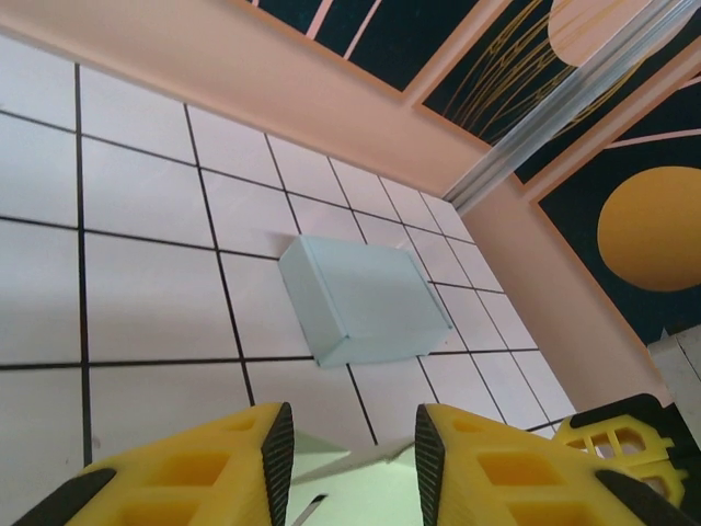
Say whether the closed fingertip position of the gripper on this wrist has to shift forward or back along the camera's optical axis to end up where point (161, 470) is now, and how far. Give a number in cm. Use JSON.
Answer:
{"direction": "back", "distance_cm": 2.8}

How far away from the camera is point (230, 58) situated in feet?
1.556

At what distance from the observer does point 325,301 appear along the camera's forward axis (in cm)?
34.3

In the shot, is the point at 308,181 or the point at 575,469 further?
the point at 308,181

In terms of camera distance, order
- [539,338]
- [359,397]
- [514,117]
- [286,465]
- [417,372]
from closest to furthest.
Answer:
1. [286,465]
2. [359,397]
3. [417,372]
4. [539,338]
5. [514,117]

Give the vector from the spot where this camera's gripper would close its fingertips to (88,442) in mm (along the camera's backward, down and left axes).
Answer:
(-127, 57, 135)

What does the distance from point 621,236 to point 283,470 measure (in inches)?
27.48

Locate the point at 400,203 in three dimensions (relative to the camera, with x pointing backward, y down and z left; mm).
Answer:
(-646, -93, -77)

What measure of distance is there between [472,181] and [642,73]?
0.972ft

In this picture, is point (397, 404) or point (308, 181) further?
point (308, 181)

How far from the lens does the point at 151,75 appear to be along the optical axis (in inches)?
17.66

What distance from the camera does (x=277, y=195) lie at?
18.14 inches

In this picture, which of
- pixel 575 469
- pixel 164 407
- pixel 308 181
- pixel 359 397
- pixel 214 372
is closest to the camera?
pixel 575 469

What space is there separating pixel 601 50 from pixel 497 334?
0.474m

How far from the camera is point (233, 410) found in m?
0.282

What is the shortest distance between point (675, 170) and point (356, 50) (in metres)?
0.474

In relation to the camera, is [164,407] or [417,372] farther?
[417,372]

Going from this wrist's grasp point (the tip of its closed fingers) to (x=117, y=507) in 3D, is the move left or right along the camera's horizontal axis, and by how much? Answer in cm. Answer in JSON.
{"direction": "left", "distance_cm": 3.1}

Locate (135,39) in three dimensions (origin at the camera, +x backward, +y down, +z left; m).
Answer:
(-0.424, -0.223, 0.211)

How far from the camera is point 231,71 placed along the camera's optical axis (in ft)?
1.594

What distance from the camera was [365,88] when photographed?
571 millimetres

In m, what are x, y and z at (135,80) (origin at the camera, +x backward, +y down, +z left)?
(-0.437, -0.188, 0.217)

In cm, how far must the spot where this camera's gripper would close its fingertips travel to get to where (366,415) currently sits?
27.2

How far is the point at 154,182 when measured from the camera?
36.0cm

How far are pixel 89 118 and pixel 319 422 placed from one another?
0.309m

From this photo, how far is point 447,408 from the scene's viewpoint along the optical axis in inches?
3.40

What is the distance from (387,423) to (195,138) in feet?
1.071
